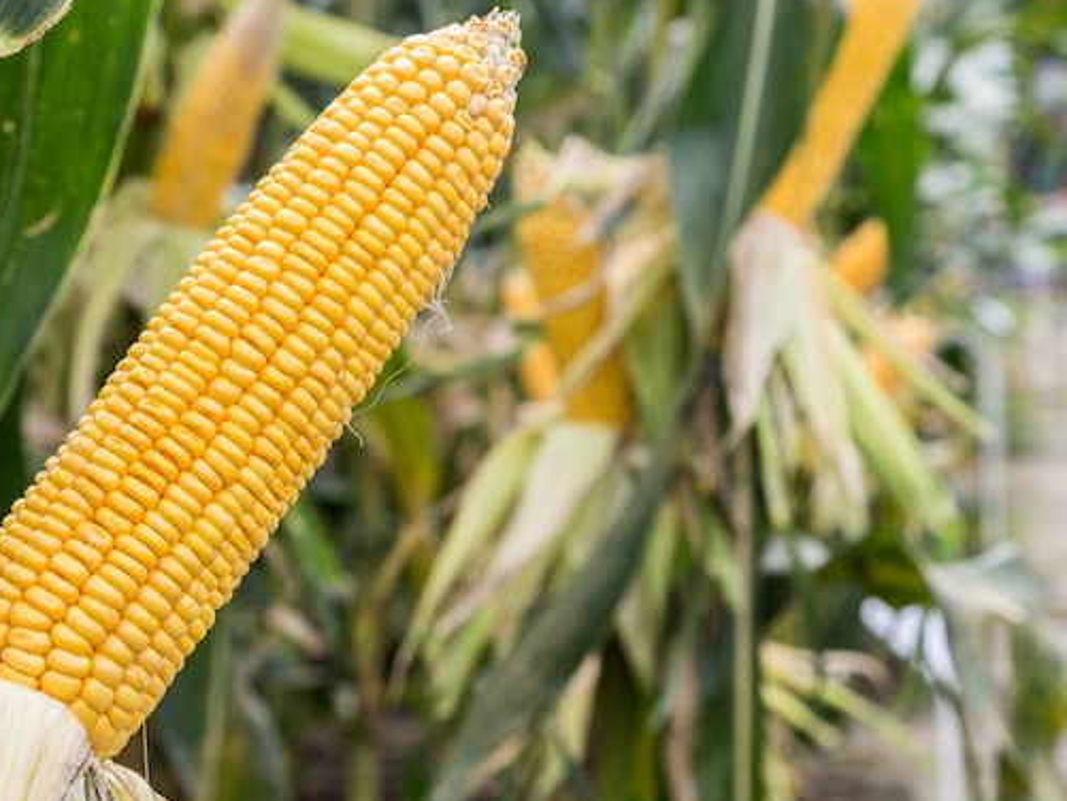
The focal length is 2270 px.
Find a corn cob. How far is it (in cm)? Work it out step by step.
Pixel: (239, 388)
Edge pixels: (22, 682), (507, 18)
Size in pixels = √((507 − 22)² + (682 − 18)²) = 822 px
Real size ≈ 17.5 cm
Depth = focal length × real size / size in pixels = 2270 × 17.5 / 822 = 48.3 cm
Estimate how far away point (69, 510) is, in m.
0.474
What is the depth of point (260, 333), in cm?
48.0
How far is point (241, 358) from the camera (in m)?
0.480
